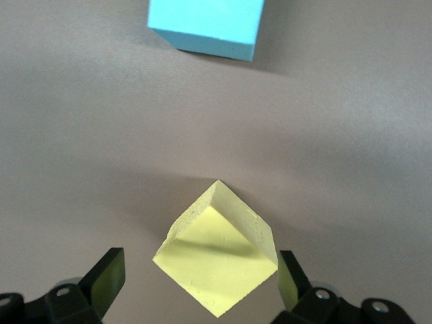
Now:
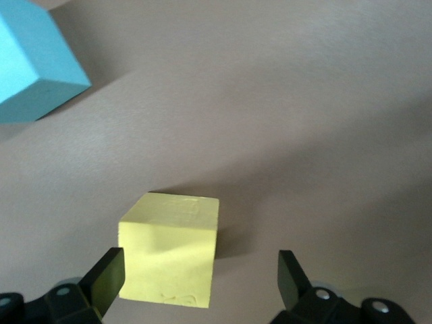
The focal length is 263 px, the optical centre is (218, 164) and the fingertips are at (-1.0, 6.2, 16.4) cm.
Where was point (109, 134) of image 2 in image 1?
[222, 106]
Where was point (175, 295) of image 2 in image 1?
[200, 290]
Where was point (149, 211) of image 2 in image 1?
[226, 207]
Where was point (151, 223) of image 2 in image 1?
[232, 224]
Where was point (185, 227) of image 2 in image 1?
[257, 247]
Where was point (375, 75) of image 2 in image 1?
out of view
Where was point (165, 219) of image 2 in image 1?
[240, 227]
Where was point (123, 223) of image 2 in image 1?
[211, 208]
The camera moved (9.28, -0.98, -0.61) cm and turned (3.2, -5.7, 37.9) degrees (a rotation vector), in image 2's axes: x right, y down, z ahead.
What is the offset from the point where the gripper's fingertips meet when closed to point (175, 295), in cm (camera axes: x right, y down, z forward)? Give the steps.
In image 1: (200, 290)
Lens distortion: small
Corrected for the turn = (200, 290) rotated by (-3.2, 5.7, -37.9) degrees = (314, 285)
Parallax in x = 314 − 175 = 139 px
Pixels from centre = 314 − 218 = 96 px
Depth = (focal length × move right − pixels from centre × move ahead) / parallax = (263 × 9.28 − 96 × (-0.61)) / 139 = (2440.64 − (-58.56)) / 139 = 2499.2 / 139 = 18.0 cm
Right of the camera = (x − centre x) × depth / focal length = (175 − 218) × 18.0 / 263 = -2.9 cm
Down from the camera = (y − centre y) × depth / focal length = (295 − 164) × 18.0 / 263 = 9.0 cm
Offset = (right, down, depth) − fingertips = (-2.9, 9.0, 18.0) − (-1.0, 6.2, 16.4) = (-1.9, 2.8, 1.6) cm
Is that point where the fingertips would close? no
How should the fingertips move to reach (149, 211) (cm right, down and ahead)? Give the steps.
In image 1: (226, 207)
Lens distortion: small
Corrected for the turn = (226, 207) rotated by (-3.2, 5.7, -37.9) degrees = (281, 199)
Parallax in x = 281 − 149 = 132 px
Pixels from centre = 281 − 218 = 63 px
Depth = (focal length × move right − pixels from centre × move ahead) / parallax = (263 × 9.28 − 63 × (-0.61)) / 132 = (2440.64 − (-38.43)) / 132 = 2479.07 / 132 = 18.8 cm
Right of the camera = (x − centre x) × depth / focal length = (149 − 218) × 18.8 / 263 = -4.9 cm
Down from the camera = (y − centre y) × depth / focal length = (211 − 164) × 18.8 / 263 = 3.4 cm
Offset = (right, down, depth) − fingertips = (-4.9, 3.4, 18.8) − (-1.0, 6.2, 16.4) = (-3.9, -2.8, 2.4) cm
Is that point where the fingertips would close? no
